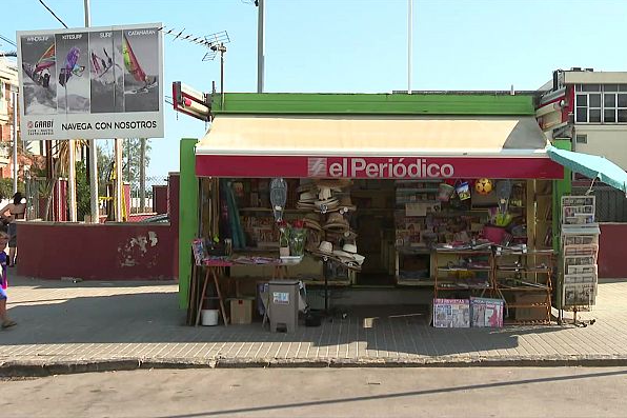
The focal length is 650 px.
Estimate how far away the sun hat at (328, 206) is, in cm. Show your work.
Edges: (315, 206), (339, 203)
Physical size ≈ 35.7 cm
Size in the image = √((339 - 315)² + (206 - 203)²) = 24 px
Depth = focal length × physical size / size in the image = 650 × 35.7 / 24 = 966.9 cm
